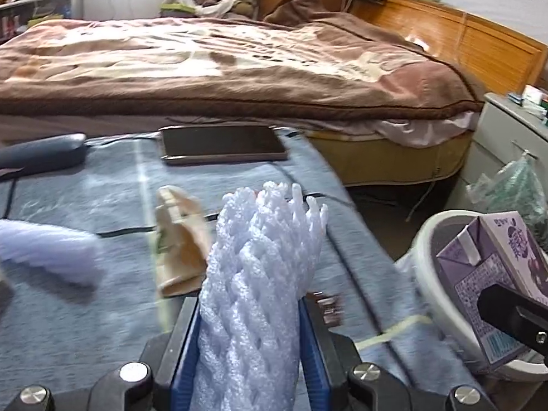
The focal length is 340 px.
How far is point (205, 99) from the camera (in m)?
0.707
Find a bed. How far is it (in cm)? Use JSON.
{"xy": [198, 69], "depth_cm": 91.5}
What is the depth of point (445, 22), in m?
1.260
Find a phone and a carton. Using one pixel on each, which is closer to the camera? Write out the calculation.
Phone: pixel (223, 144), depth ≈ 42.0 cm
Carton: pixel (504, 275), depth ≈ 12.1 cm
Depths: 12.1 < 42.0
Closer: carton
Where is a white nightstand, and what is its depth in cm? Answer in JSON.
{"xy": [527, 147], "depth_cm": 70.3}
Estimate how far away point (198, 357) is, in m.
0.094
